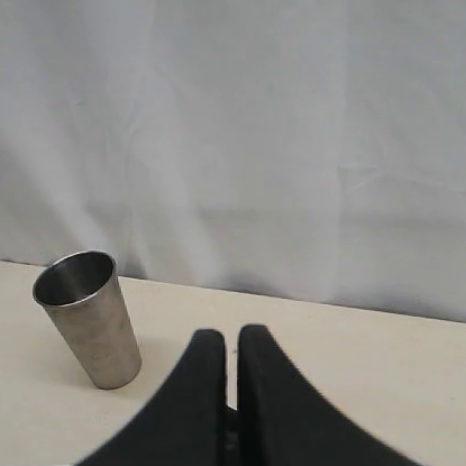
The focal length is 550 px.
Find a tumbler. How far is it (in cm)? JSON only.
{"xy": [85, 318], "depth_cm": 57.3}
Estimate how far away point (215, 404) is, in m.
0.084
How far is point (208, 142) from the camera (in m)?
0.627
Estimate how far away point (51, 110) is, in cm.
68.5
